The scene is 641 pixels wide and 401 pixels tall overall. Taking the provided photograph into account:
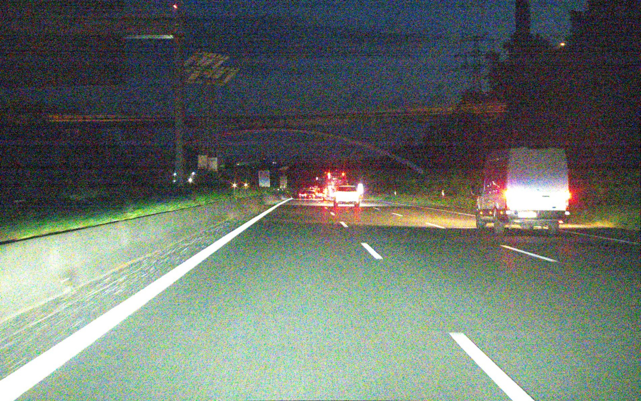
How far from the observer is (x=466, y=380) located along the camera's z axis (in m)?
8.86

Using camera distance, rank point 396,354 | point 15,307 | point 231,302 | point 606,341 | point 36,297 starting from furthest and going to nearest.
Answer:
1. point 231,302
2. point 36,297
3. point 15,307
4. point 606,341
5. point 396,354

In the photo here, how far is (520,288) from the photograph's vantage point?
54.8 ft

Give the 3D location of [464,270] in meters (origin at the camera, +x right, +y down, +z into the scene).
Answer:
(2.55, 1.27, 19.93)

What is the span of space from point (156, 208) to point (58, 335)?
46.8 ft

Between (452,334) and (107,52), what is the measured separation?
3383 cm

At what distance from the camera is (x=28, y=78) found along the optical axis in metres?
43.4

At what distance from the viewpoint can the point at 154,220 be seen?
80.1 ft

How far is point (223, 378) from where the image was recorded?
8.81 m

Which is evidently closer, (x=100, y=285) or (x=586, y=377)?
(x=586, y=377)

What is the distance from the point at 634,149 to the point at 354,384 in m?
52.0

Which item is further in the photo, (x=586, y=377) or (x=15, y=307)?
(x=15, y=307)

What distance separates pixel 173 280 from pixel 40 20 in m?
26.6

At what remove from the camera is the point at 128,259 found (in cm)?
2001

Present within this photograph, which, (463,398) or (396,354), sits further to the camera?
(396,354)

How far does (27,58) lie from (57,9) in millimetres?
2708

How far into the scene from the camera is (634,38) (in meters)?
78.5

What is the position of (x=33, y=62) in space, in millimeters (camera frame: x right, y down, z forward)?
(-10794, -5030, 43348)

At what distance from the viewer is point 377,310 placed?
1367 cm

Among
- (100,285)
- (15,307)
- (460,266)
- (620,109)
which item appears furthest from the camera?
(620,109)

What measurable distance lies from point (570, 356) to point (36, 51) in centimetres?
3614

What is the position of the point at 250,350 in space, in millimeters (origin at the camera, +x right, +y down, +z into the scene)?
(-618, 1386, 10362)

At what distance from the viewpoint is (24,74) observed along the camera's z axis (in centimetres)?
4335
